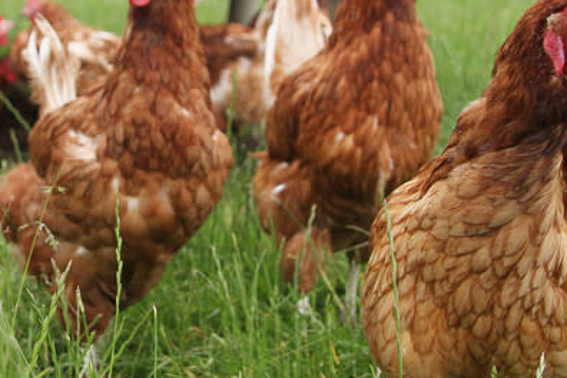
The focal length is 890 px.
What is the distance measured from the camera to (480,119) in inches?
58.7

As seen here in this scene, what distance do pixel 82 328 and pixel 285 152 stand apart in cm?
87

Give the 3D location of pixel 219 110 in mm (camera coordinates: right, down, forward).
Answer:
(-292, -355, 4052)

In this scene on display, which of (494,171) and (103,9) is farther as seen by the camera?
(103,9)

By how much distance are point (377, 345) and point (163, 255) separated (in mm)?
755

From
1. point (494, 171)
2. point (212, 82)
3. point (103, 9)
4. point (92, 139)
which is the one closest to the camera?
point (494, 171)

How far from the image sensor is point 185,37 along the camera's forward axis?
86.6 inches

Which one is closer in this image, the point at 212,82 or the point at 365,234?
the point at 365,234

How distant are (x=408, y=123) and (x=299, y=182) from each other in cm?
36

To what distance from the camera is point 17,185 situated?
2406mm

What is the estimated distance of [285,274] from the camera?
103 inches

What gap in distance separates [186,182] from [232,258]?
53 cm

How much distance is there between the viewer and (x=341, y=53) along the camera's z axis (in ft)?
8.43

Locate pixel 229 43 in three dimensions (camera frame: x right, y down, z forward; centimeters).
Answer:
(-25, -67, 413)

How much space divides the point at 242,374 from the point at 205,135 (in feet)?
2.00

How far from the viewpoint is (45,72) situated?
2684 millimetres

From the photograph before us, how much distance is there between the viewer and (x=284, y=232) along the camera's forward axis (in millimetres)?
2714

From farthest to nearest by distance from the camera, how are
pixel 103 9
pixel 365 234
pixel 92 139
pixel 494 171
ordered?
pixel 103 9
pixel 365 234
pixel 92 139
pixel 494 171

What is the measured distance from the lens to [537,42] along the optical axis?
1.37 meters

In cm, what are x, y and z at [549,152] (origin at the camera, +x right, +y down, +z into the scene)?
(40, -6, 140)

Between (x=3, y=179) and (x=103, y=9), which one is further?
(x=103, y=9)

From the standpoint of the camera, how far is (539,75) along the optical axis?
1371 mm

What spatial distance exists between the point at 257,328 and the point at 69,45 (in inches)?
71.6
